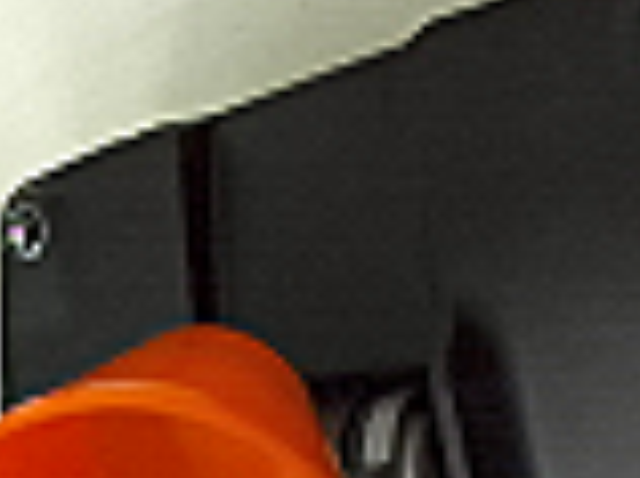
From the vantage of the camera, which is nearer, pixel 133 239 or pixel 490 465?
pixel 490 465

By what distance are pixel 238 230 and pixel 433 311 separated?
0.198 metres

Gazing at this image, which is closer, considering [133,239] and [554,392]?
[554,392]

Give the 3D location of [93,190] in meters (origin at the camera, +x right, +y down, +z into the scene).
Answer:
(-0.199, -0.043, 0.624)

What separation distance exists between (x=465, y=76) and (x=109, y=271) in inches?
12.80

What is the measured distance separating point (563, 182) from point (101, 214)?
0.372 m

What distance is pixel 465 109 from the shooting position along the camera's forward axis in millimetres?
466

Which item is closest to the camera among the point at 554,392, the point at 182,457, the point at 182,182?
the point at 182,457

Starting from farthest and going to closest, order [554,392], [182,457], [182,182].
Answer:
[182,182], [554,392], [182,457]

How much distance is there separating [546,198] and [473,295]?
70 mm

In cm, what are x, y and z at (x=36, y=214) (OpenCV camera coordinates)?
(-25.4, -2.2, 63.3)

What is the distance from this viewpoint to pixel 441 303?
0.453 metres

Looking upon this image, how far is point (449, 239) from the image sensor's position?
458 millimetres

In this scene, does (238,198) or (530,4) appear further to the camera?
(238,198)

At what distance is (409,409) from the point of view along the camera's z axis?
0.400 m

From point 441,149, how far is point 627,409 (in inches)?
7.09

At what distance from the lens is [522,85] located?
45.4 cm

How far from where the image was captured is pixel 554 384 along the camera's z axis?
16.66 inches

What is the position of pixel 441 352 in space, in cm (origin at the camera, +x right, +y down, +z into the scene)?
(6.6, 6.3, 41.8)

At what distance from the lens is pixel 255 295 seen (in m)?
0.572

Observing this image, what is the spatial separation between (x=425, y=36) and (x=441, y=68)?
0.027m

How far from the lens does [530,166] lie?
0.446 metres

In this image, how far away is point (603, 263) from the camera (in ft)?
1.398
